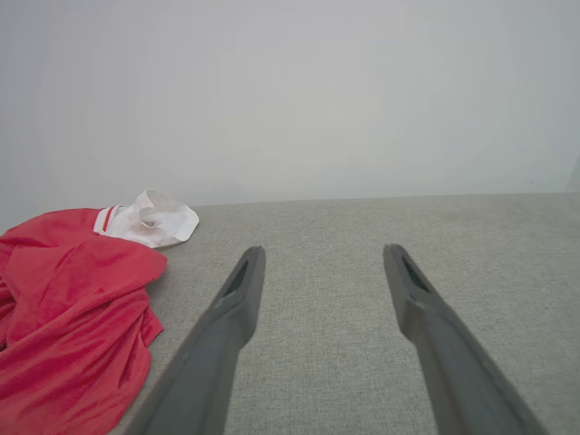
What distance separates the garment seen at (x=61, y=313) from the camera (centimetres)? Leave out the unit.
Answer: 24.3
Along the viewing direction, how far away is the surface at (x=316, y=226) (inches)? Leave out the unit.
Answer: 15.6
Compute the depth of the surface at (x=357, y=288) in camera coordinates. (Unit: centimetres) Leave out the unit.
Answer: 28.7
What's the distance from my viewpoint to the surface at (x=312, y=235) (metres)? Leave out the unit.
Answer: 0.376
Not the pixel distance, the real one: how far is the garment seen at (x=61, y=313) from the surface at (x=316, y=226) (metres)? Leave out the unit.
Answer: 0.262
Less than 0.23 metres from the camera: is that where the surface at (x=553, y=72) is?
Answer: Nope.
